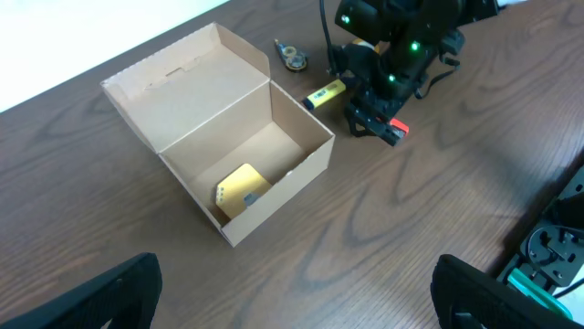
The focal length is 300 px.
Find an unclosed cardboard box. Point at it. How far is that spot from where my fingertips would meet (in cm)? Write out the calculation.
Where the fingertips would meet: at (291, 270), depth ≈ 9.5 cm
Unclosed cardboard box: at (202, 104), depth ≈ 42.7 cm
Ahead = object depth - fingertip depth = 42.7 - 9.5 = 33.2 cm
Right of the fingertips ≈ -13.2 cm
Down from the fingertips ≈ -12.1 cm
Total distance = sqrt(ahead^2 + right^2 + down^2) = sqrt(33.2^2 + (-13.2)^2 + (-12.1)^2) = 37.7 cm
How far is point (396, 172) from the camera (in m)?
0.485
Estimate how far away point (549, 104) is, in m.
0.555
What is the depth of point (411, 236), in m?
0.437
